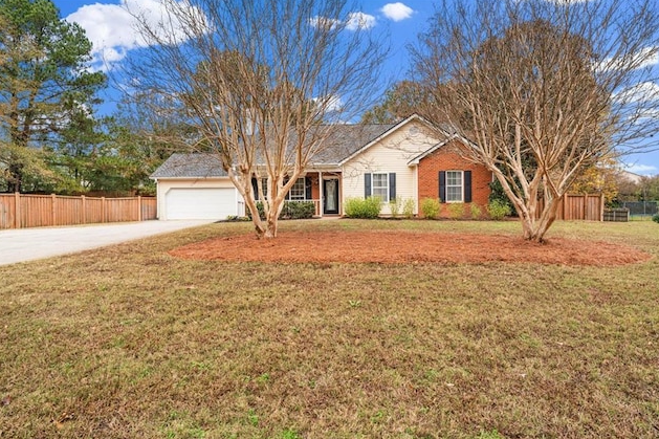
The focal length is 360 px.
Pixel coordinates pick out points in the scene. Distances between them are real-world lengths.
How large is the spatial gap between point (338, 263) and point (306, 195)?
539 inches

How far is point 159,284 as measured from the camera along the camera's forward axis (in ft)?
17.1

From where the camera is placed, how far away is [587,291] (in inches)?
186

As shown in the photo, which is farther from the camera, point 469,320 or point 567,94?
point 567,94

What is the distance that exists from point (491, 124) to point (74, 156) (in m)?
25.7

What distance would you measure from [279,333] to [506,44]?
656 cm

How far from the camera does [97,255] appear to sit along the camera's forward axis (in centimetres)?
742

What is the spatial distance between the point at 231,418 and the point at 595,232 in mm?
12540

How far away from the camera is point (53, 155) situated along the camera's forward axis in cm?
2153

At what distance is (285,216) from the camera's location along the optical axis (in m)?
17.9

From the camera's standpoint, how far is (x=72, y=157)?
2311 centimetres

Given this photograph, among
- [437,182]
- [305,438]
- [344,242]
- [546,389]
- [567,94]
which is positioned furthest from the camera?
[437,182]

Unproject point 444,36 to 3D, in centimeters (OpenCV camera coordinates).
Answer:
(257, -410, 795)

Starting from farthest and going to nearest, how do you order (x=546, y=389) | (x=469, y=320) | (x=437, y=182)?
1. (x=437, y=182)
2. (x=469, y=320)
3. (x=546, y=389)

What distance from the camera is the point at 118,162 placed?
25801 millimetres

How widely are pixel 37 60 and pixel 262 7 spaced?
2069cm

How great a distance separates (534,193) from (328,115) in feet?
16.6

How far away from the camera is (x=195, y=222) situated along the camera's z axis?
18177 mm

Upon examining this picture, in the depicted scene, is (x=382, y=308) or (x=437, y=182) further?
(x=437, y=182)

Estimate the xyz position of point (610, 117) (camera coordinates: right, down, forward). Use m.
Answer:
(5.37, -1.94, 6.82)

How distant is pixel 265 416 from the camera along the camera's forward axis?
2404 mm

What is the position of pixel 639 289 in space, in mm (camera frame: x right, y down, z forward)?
(4158, 941, 4796)

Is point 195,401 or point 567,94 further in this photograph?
point 567,94
